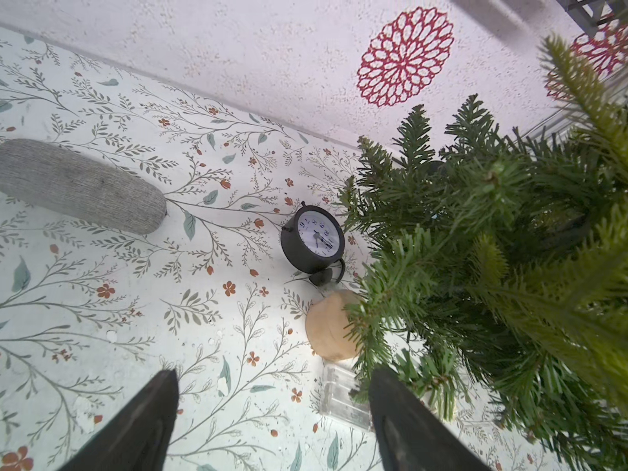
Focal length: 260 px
How far off is the grey pouch at [73, 185] from whoever took this picture? (in centimetres) No need to be exact.
Answer: 23 cm
i need the depth for the small black alarm clock at [314, 238]
(in centimetres) No need to be exact.
Answer: 36 cm
From the camera, how far is the box at [342, 397]? (in centimetres) No need to be exact.
Answer: 32 cm
Report the depth value at pixel [155, 344]. (in centimetres) No need to be exact.
Answer: 24 cm
Which is further off, pixel [434, 98] or pixel [120, 429]?
Answer: pixel [434, 98]
Estimate depth: pixel [83, 366]. (in centimetres) No need to be exact.
Answer: 20 cm
I need to know: is pixel [194, 52] over 73 cm from the camera? Answer yes or no.
Answer: no
Report the depth value at pixel [13, 393]. (in centimetres) No need to be exact.
Answer: 18 cm
